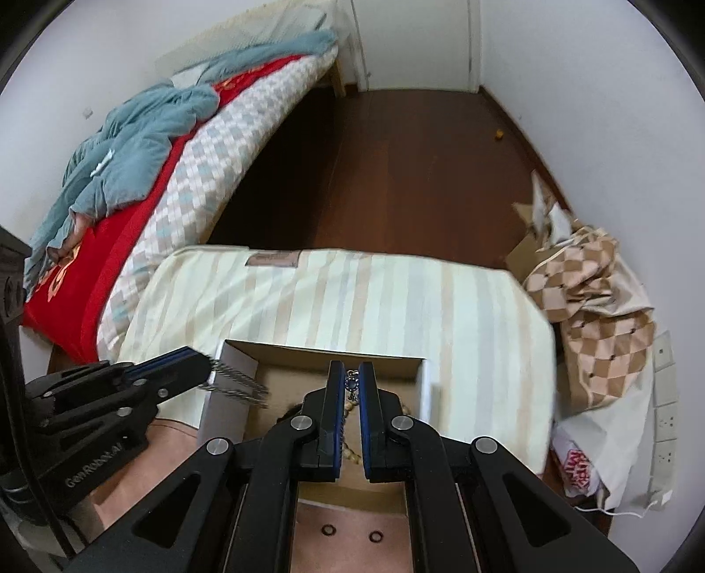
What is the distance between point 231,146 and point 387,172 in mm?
720

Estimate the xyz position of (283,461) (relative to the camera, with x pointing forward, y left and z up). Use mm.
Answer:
(63, 18, -44)

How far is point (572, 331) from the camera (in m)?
0.482

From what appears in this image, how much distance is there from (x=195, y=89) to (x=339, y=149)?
803mm

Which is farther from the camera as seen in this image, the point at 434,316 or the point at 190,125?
the point at 190,125

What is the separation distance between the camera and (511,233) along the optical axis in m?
0.856

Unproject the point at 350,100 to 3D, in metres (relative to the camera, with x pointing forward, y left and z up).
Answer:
(1.578, -0.002, 1.438)

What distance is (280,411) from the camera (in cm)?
25.7

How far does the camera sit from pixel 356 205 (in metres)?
1.015

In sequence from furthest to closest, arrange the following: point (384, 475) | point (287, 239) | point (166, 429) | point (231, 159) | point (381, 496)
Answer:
point (287, 239) > point (231, 159) > point (166, 429) > point (381, 496) > point (384, 475)

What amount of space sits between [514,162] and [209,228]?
134.0 centimetres

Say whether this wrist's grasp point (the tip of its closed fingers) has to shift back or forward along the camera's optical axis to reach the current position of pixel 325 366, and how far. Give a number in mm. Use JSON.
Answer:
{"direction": "forward", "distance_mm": 121}

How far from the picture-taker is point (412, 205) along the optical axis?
0.977 metres

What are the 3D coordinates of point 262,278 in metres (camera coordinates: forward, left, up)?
(0.334, 0.113, 0.026)

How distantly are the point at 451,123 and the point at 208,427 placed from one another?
1.713 m

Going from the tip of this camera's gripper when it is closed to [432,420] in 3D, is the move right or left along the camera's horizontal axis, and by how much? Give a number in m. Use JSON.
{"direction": "right", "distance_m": 0.076}

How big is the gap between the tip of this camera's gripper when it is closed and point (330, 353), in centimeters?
8.2

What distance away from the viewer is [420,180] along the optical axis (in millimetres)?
1040

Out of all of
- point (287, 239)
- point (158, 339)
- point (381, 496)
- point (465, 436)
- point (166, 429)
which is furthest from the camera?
point (287, 239)

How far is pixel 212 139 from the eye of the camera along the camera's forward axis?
1.824 ft

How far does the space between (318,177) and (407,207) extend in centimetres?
44.5

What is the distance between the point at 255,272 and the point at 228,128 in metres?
0.551

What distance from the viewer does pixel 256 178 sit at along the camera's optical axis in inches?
47.90

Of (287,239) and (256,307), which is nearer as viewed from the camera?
(256,307)

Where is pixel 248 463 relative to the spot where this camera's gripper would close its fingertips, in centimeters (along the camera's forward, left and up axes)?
(-6.4, 3.1, -1.2)

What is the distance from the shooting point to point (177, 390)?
124 mm

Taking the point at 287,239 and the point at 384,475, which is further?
the point at 287,239
